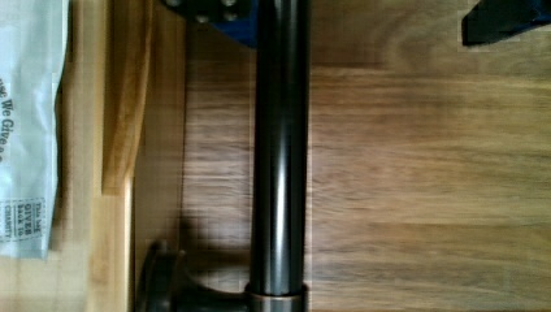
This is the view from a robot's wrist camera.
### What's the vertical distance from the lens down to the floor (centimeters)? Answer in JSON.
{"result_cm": 22.3}

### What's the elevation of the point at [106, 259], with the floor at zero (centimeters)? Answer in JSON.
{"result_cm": 7.7}

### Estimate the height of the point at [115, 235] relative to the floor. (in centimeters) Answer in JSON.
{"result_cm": 7.7}

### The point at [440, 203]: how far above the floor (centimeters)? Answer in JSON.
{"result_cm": 0.0}

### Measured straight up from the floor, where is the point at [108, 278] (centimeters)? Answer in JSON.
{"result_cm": 7.7}

